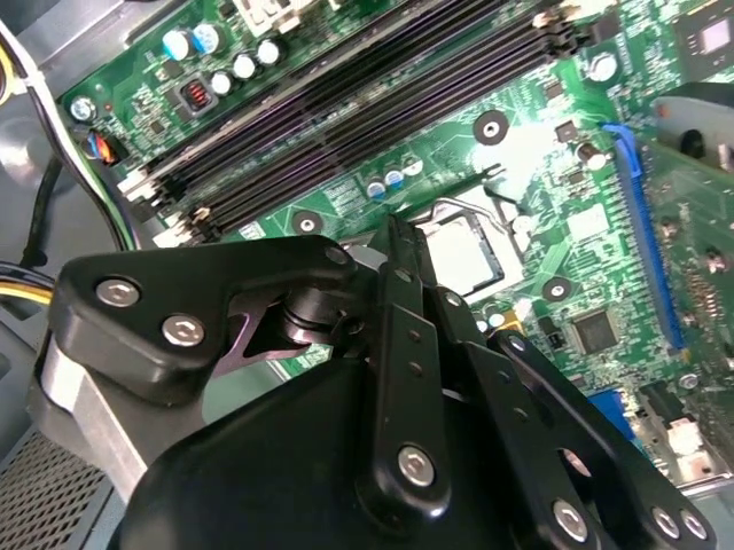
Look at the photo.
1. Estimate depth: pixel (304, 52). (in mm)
About 145 millimeters.
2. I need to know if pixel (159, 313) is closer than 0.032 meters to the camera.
Nope.
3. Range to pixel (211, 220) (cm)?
About 16.8 centimeters.
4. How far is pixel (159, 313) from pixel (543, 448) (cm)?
About 6.9 centimeters.
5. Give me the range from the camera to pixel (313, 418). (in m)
About 0.072 meters.
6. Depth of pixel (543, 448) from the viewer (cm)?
About 7.9 centimeters.
